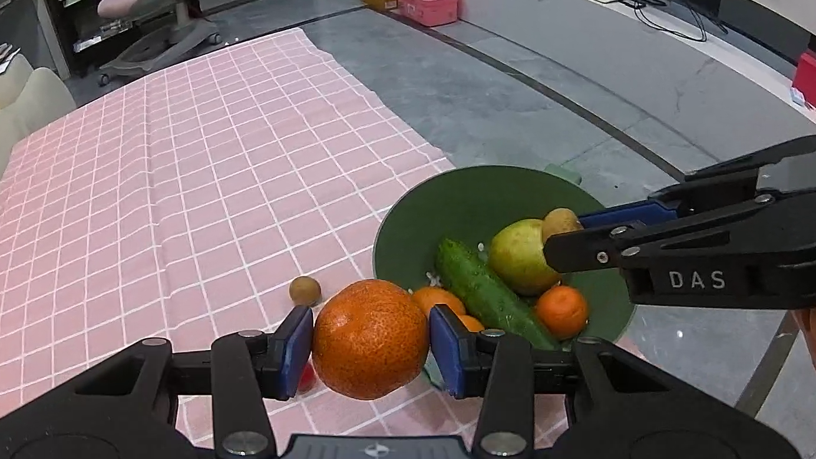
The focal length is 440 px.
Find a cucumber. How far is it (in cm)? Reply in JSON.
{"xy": [483, 289], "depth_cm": 32.2}
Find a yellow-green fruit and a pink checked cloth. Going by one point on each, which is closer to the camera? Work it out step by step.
Yellow-green fruit: pixel (515, 257), depth ≈ 33.4 cm
Pink checked cloth: pixel (185, 171), depth ≈ 54.1 cm
Comparison: 33.4 < 54.1
Closer: yellow-green fruit
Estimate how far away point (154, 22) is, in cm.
218.5
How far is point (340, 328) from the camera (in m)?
0.136
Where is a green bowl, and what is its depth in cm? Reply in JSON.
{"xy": [403, 224], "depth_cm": 34.7}
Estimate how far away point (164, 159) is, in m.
0.566
